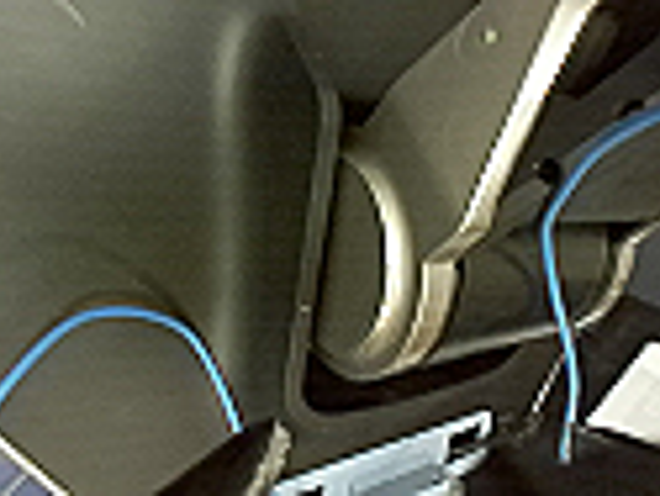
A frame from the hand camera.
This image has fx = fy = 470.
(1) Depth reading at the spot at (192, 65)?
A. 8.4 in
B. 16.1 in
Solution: A.
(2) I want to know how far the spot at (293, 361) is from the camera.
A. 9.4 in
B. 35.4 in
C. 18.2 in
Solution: A.
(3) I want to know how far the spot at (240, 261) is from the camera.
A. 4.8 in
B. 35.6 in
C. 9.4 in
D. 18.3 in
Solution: C.
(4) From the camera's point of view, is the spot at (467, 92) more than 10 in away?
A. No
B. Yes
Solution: A.
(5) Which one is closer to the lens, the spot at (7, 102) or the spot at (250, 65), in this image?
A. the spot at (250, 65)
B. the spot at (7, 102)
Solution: B.
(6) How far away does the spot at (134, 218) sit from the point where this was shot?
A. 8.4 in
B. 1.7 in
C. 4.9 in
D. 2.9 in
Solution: A.
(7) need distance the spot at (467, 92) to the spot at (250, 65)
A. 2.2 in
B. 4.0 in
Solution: B.
